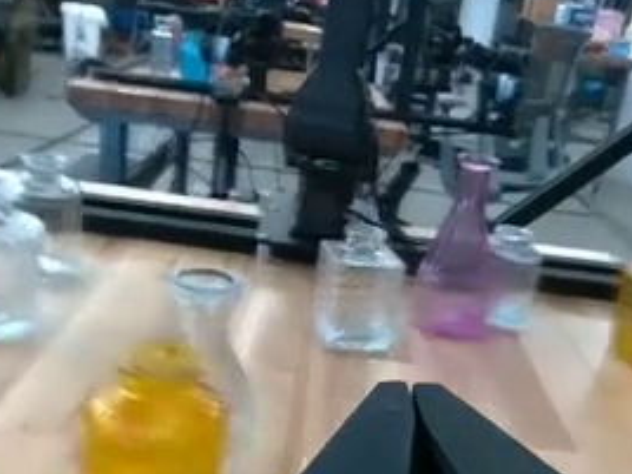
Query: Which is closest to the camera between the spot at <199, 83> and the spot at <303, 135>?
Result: the spot at <303, 135>
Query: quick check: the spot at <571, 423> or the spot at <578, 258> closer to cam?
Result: the spot at <571, 423>
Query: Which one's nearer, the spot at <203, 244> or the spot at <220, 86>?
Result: the spot at <203, 244>
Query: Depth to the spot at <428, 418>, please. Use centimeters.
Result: 9.0 cm
